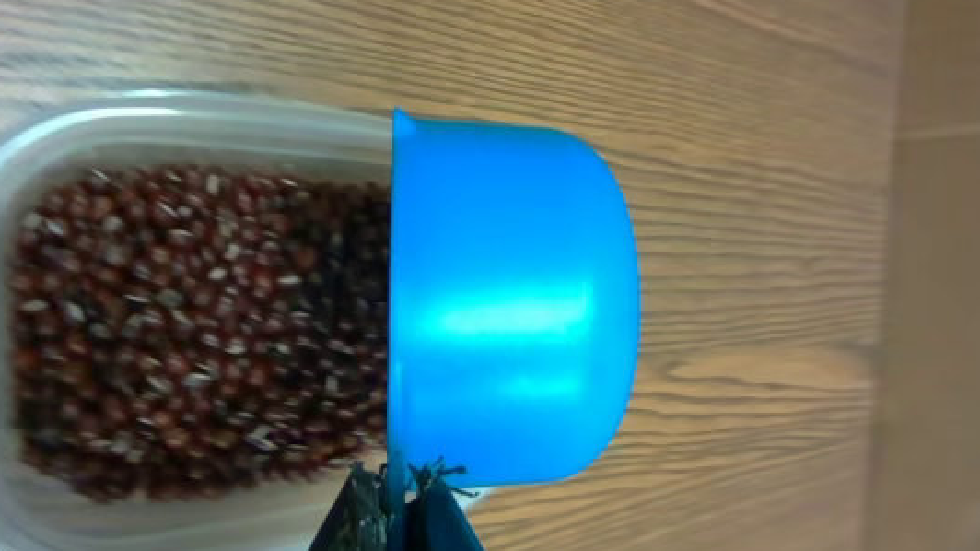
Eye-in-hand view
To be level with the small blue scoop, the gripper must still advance 1.5 cm.
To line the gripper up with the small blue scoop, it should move 1.7 cm to the right and 2.8 cm up.
